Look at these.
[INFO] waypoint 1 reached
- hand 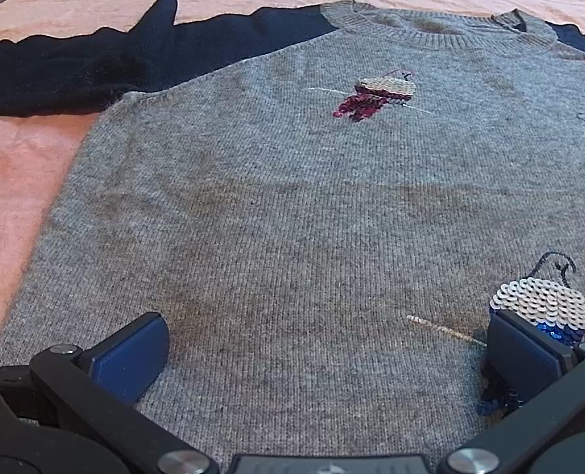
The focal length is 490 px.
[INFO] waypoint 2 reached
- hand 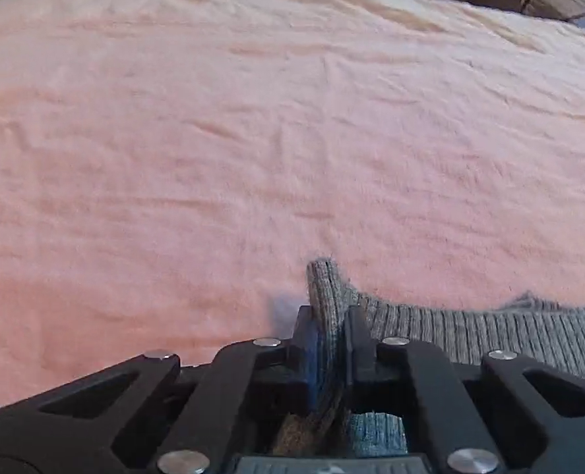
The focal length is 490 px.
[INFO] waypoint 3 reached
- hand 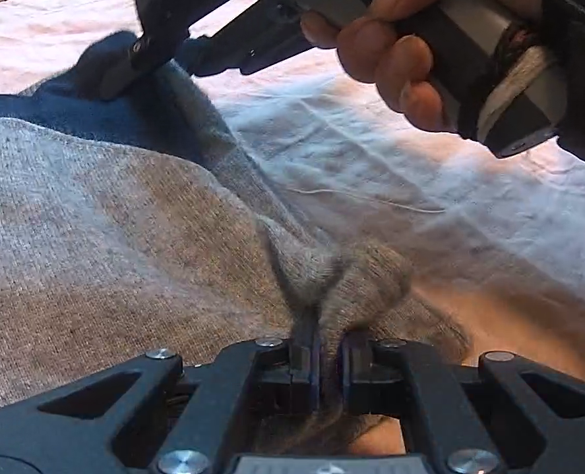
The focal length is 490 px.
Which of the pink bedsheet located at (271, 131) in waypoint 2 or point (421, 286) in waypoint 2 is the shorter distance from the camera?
Point (421, 286) in waypoint 2.
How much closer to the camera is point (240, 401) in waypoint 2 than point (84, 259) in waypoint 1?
9.5 cm.
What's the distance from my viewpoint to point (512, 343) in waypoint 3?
~16.9 cm.
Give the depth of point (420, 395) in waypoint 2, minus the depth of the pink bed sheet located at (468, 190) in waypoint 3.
-15.7 cm.
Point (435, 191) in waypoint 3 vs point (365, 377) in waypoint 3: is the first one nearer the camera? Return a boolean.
False
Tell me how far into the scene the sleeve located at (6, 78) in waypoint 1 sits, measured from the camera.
~30.0 cm.
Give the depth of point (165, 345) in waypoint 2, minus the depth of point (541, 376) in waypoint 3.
8.9 cm.
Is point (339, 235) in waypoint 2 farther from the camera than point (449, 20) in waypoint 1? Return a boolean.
False
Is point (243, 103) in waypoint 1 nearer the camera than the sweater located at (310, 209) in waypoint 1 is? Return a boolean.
False
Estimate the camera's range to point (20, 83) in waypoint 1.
~29.1 cm.
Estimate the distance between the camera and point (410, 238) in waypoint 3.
~21.1 cm.
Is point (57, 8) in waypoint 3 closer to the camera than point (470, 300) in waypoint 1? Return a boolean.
False
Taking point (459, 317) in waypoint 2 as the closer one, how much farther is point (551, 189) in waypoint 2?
~7.9 cm.
